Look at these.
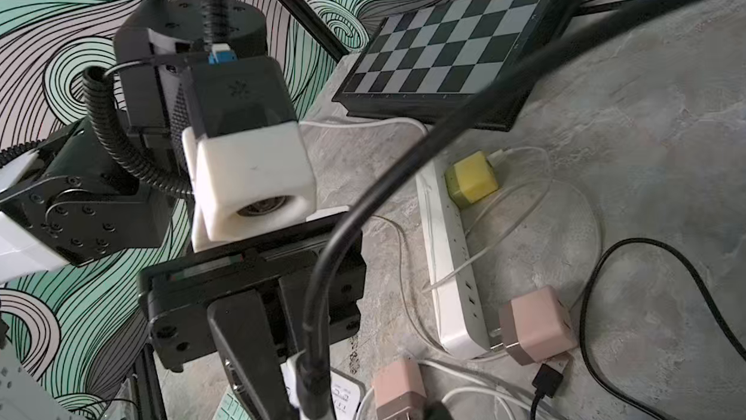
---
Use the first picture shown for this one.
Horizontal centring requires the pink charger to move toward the left.
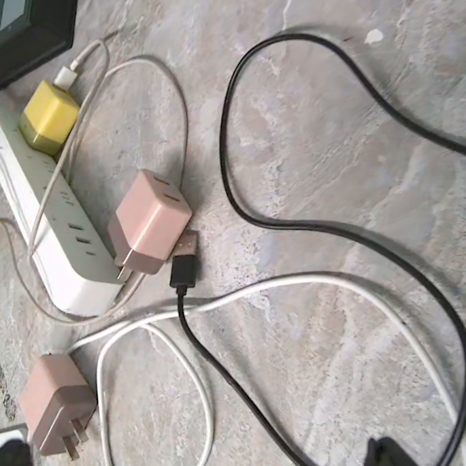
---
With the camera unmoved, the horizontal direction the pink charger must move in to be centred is right.
